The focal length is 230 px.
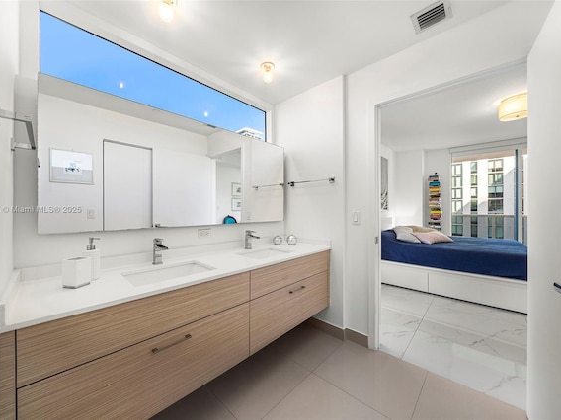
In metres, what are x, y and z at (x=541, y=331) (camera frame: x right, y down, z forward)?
(1.27, 0.60, 1.20)

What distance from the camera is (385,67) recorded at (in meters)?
1.92

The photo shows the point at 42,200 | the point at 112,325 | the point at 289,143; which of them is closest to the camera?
the point at 112,325

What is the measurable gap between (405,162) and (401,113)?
241cm

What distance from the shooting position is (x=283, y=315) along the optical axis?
1717 mm

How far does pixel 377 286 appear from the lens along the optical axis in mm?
1995

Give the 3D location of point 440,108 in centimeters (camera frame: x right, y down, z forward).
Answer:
(208, -133, 317)

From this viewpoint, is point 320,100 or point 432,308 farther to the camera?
point 432,308

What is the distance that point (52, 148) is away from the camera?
47.5 inches

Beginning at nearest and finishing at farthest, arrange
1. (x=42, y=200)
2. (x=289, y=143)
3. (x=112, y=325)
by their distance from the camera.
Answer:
(x=112, y=325)
(x=42, y=200)
(x=289, y=143)

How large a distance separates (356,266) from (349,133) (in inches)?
46.5

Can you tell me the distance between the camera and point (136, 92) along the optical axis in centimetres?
162

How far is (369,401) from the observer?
145cm

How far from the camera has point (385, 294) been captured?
325cm

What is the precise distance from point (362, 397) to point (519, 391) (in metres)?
1.01

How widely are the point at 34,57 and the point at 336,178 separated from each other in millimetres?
2126

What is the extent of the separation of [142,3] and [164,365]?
77.9 inches

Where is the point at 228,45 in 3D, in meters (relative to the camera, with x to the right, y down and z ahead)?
(-0.39, -1.21, 1.71)

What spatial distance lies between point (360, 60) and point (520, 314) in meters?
3.12

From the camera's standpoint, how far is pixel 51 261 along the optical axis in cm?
121

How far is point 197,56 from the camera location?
1.82 metres

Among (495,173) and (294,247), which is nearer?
(294,247)

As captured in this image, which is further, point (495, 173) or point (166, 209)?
point (495, 173)
